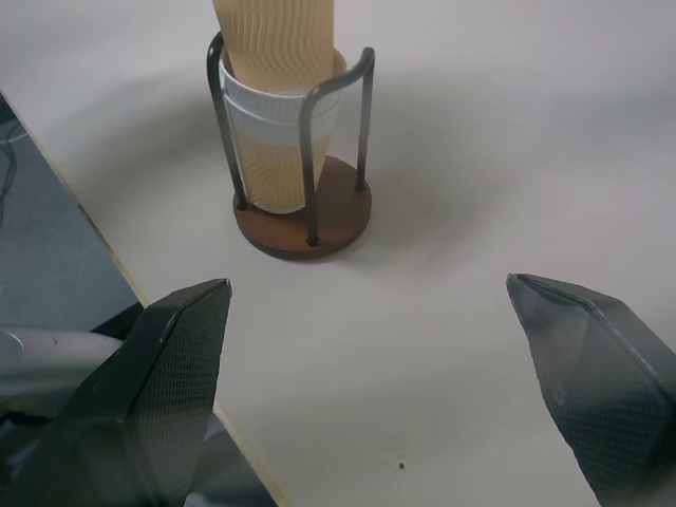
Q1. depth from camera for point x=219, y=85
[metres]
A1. 0.232 m

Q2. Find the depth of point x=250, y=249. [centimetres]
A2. 30.6 cm

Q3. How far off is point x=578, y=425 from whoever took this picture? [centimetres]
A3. 7.5 cm

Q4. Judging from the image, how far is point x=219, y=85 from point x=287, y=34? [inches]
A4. 2.2 in

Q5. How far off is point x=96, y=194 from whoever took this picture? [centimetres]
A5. 34.0 cm

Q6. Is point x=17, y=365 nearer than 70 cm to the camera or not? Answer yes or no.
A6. Yes

